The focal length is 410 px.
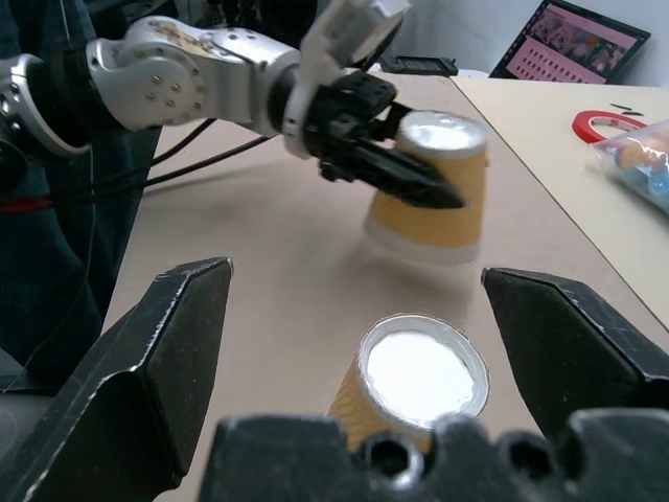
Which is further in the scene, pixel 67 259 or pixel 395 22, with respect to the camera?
pixel 67 259

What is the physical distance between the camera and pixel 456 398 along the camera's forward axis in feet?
0.457

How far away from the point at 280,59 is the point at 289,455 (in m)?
0.253

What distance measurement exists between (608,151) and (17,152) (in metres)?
0.541

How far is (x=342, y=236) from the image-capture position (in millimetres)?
328

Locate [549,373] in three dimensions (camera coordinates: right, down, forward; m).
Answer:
(0.041, 0.023, 0.077)

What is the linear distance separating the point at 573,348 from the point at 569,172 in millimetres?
462

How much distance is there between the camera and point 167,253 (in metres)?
0.294

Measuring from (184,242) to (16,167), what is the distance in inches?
4.50

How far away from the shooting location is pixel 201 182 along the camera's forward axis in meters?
0.352

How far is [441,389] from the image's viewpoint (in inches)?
5.57

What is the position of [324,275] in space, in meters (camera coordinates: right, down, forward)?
(-0.005, 0.019, 0.296)

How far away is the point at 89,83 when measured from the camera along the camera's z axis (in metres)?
0.249

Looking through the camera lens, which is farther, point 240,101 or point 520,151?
point 520,151

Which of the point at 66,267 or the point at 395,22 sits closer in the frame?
the point at 395,22

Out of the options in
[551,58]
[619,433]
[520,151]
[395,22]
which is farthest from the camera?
[551,58]

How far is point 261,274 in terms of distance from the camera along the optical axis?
29.0 cm

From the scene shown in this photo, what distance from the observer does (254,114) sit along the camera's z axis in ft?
0.890

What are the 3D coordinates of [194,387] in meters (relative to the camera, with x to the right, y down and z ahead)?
(-0.024, 0.025, 0.073)

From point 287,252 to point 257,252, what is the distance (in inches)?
0.88

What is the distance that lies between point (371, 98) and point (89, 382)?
224 mm

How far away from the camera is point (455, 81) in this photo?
632 millimetres

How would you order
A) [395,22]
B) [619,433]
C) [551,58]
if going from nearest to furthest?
[619,433] < [395,22] < [551,58]
